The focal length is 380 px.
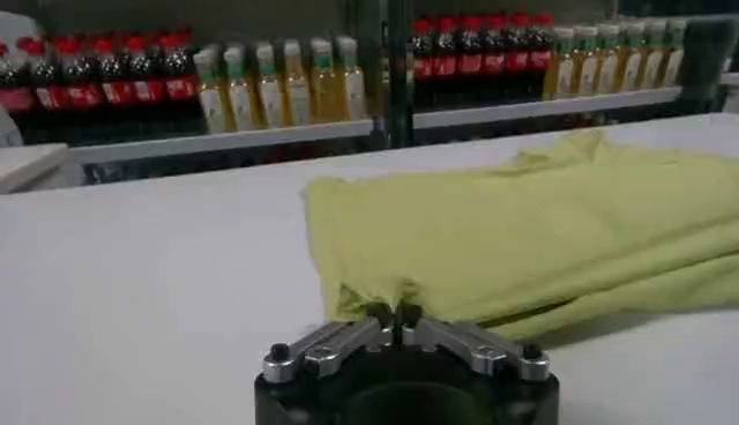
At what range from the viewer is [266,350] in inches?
8.84

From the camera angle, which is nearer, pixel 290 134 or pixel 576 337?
pixel 576 337

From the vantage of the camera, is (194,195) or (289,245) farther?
(194,195)

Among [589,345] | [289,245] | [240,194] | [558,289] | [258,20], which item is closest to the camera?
[589,345]

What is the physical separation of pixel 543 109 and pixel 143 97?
3.491 feet

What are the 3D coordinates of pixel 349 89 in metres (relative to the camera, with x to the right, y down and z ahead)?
(-0.056, -0.335, 0.999)

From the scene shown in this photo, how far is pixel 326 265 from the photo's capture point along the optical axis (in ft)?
0.987

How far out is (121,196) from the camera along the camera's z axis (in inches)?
17.66

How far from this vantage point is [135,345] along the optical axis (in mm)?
232

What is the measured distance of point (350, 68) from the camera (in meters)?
0.988

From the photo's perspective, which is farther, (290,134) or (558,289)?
(290,134)

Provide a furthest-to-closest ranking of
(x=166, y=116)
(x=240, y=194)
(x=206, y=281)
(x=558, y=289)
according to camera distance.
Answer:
1. (x=166, y=116)
2. (x=240, y=194)
3. (x=206, y=281)
4. (x=558, y=289)

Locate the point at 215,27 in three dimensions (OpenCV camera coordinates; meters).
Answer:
(-0.462, -0.566, 1.126)

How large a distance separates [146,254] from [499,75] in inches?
40.30

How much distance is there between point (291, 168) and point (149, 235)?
0.668 feet

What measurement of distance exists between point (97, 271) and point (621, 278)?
400mm

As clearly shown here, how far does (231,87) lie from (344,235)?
0.756 m

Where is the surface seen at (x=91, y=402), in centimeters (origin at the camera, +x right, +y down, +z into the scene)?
(-14.6, 9.7, 19.7)

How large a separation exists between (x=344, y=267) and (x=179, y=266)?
5.39 inches

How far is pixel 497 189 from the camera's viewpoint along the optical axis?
0.413 m

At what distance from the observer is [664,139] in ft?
1.827

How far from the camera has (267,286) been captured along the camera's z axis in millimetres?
280

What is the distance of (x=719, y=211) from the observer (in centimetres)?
35.2
